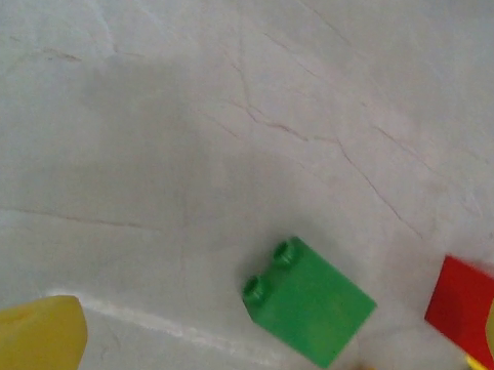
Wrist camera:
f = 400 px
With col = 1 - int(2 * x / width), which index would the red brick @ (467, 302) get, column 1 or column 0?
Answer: Column 0
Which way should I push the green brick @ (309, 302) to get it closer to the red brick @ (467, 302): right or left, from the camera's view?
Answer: Right
